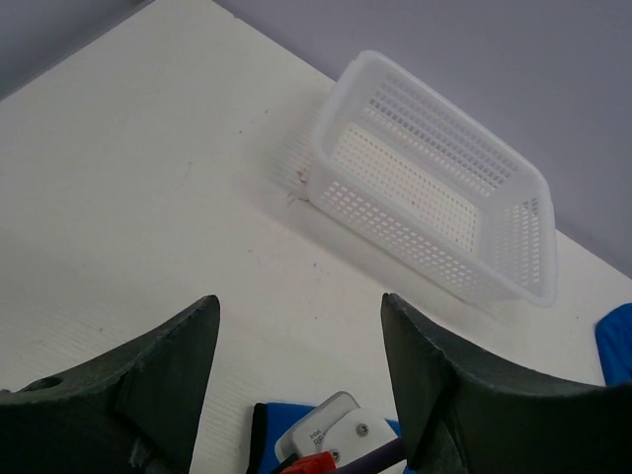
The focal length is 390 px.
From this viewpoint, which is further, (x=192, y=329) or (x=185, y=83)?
(x=185, y=83)

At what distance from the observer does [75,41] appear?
17.71 inches

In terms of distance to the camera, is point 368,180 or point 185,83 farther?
point 368,180

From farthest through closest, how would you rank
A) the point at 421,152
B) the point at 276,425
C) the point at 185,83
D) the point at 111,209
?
the point at 421,152 → the point at 185,83 → the point at 111,209 → the point at 276,425

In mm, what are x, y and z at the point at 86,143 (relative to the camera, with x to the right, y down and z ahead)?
(-242, -99, 391)

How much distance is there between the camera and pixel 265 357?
369mm

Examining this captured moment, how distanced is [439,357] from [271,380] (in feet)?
0.995

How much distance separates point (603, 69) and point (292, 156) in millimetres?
447

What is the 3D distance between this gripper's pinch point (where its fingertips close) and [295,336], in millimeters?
258

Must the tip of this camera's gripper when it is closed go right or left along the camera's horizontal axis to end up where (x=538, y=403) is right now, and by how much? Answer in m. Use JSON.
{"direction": "right", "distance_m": 0.036}

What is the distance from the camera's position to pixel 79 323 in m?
0.314

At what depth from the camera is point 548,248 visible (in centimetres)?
49.1

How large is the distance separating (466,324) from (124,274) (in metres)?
0.413

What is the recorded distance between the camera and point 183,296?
0.362 metres

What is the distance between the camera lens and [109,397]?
0.230 feet

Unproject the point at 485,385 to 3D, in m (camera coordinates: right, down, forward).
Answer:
(0.029, 0.026, 0.068)

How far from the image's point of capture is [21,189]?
1.125 ft

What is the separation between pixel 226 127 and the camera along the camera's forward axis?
0.486 metres

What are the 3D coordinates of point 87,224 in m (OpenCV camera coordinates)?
(-0.218, -0.014, 0.354)

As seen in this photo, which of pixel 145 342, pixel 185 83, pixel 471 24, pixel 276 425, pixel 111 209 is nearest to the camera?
pixel 145 342

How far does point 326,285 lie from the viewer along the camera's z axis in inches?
17.31

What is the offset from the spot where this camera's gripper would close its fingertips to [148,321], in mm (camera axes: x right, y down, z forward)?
(-145, 47, 190)

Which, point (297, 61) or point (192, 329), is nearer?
point (192, 329)

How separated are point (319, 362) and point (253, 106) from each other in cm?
34.9

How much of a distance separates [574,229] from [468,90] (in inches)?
14.69

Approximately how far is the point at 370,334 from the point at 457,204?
0.298m

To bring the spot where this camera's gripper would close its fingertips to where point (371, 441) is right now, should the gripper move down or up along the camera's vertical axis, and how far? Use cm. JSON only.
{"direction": "down", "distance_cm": 6.7}
